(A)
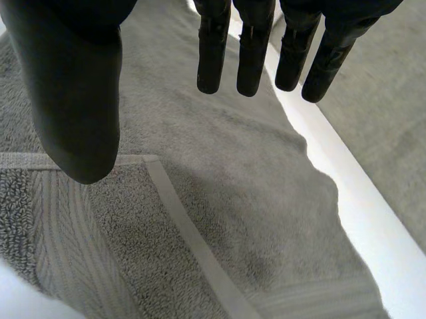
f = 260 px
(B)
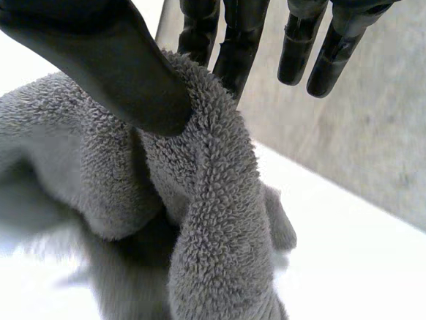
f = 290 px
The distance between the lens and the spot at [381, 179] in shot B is 57.8 cm.
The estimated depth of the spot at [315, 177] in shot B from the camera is 63.7 cm.
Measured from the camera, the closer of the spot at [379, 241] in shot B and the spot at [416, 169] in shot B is the spot at [379, 241] in shot B.
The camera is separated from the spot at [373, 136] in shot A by 61.5 cm.
